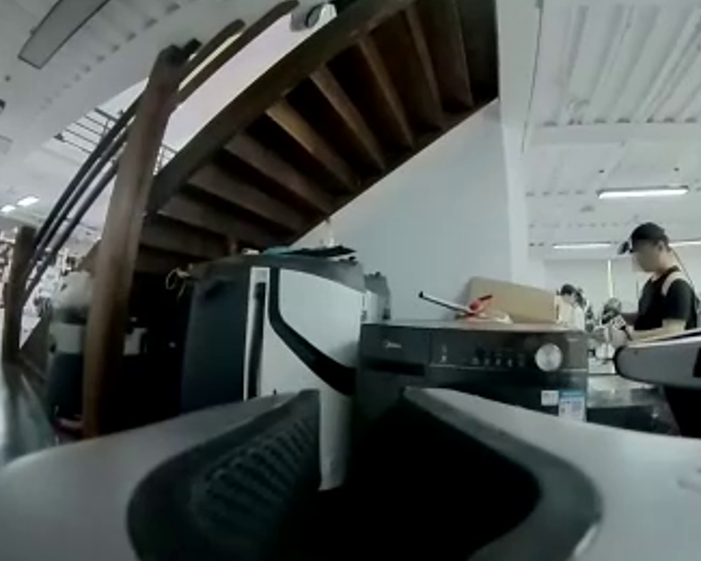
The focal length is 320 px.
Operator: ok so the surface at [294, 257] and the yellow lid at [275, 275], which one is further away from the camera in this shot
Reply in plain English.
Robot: The camera can't see the yellow lid from here.
Operator: what depth is the machine at [466, 359] at
Measure in meters. Reply in plain English.
Robot: The range from the camera to the machine at [466, 359] is 0.78 m.
Operator: What depth would a depth sensor at the camera report for the surface at [395, 298]? Measure in meters. Reply in plain English.
Robot: The camera is separated from the surface at [395, 298] by 2.37 m.
